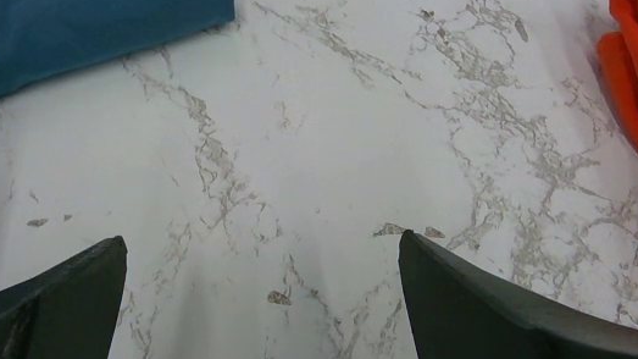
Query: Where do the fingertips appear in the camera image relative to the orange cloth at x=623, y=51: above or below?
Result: below
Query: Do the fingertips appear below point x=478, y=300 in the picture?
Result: no
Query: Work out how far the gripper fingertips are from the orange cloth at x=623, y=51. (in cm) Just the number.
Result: 22.9
